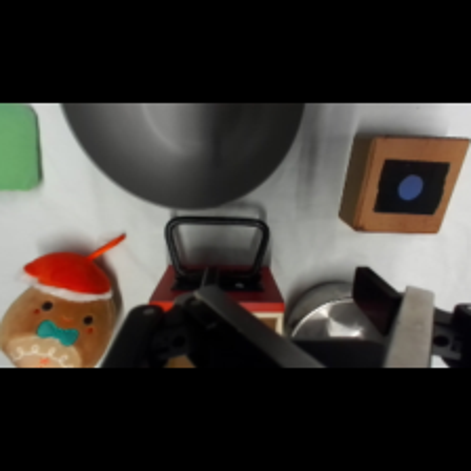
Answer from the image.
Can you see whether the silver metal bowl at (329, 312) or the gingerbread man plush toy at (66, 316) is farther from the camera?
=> silver metal bowl
